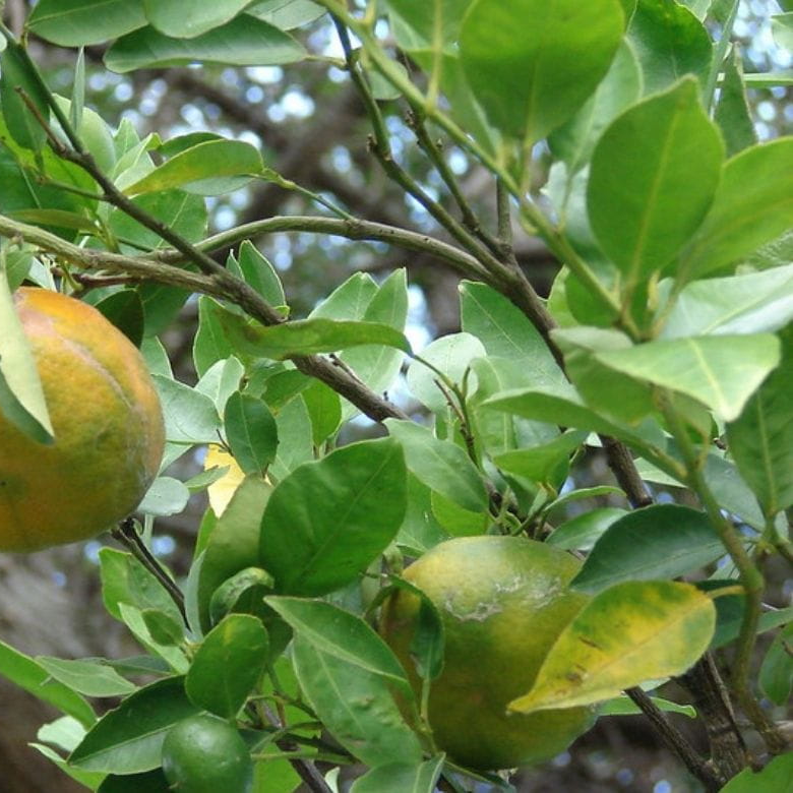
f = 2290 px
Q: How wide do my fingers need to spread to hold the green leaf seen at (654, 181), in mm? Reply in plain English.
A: Roughly 27 millimetres.
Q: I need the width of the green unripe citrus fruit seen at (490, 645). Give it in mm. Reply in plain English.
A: Approximately 61 millimetres.
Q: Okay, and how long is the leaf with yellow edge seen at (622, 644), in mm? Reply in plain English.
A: It's 52 millimetres long.
